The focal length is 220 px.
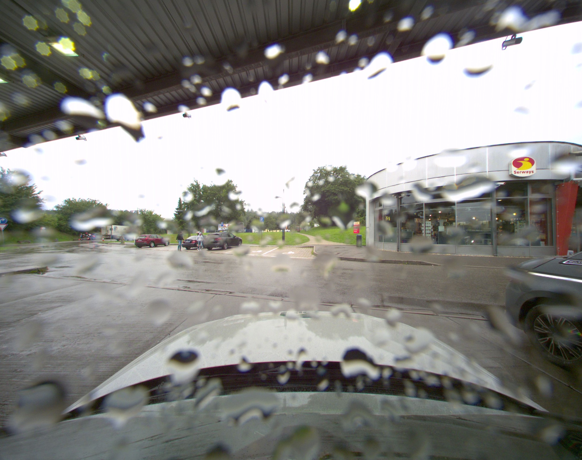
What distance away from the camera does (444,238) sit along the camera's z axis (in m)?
12.3

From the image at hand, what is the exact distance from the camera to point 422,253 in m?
12.5

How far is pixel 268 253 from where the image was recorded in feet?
53.1

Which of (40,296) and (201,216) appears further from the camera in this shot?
(201,216)

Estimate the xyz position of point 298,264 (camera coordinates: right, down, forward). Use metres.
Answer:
(0.16, 1.59, 9.75)

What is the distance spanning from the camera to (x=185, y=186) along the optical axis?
56.1 metres

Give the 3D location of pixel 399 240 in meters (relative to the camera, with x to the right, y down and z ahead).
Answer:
(6.61, 0.73, 13.76)

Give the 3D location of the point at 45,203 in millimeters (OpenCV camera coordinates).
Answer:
(-50642, -5126, 44147)

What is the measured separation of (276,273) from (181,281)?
10.1ft

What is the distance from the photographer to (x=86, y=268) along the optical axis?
9458mm

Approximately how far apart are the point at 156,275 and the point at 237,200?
45.7m

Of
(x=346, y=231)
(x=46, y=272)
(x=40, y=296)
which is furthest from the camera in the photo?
(x=346, y=231)

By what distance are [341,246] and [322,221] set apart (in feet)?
118

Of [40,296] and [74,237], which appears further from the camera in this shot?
[74,237]

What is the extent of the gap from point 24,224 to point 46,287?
180ft

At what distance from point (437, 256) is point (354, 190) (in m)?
32.5

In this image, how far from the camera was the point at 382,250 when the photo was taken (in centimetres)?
1440

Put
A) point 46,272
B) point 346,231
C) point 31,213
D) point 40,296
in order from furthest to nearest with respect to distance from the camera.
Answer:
point 31,213 → point 346,231 → point 46,272 → point 40,296

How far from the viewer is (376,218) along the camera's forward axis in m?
16.8

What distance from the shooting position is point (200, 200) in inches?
2185

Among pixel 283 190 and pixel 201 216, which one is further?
pixel 201 216

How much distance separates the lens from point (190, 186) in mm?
56245

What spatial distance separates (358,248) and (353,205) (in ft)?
113
